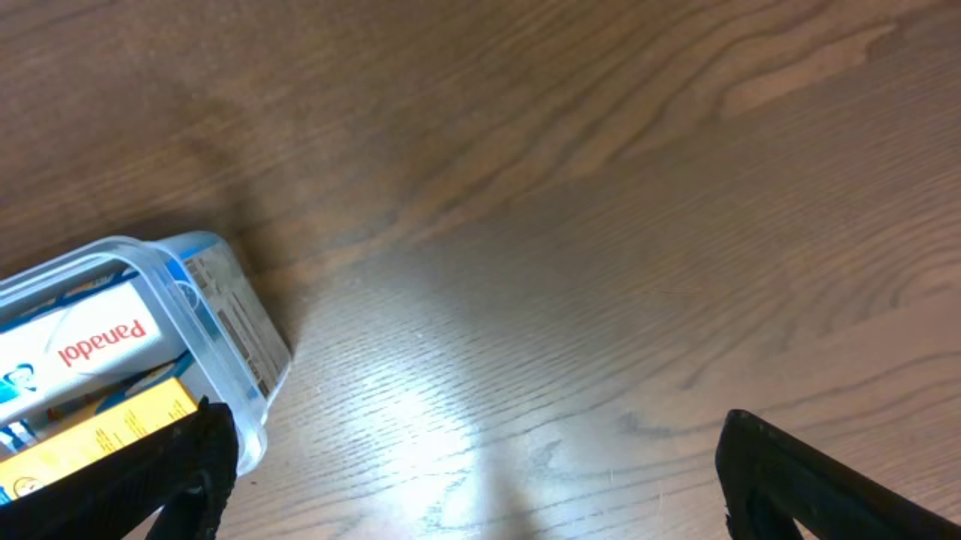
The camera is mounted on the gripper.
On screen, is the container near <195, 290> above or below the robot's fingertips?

In the camera image, the container near <195, 290> is above the robot's fingertips.

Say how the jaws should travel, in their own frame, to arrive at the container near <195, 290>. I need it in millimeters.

In the gripper's own frame, the offset from the fingertips to the container near <195, 290> is 147 millimeters to the left, 44 millimeters down and 152 millimeters forward.

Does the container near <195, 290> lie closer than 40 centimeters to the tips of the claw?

Yes

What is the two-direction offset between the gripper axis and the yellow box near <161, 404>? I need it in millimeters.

You'd move 162 millimeters to the left and 95 millimeters down.

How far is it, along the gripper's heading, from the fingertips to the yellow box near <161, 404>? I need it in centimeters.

About 12.3 centimeters, forward only.

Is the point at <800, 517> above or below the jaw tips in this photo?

In the photo, the point at <800, 517> is below the jaw tips.

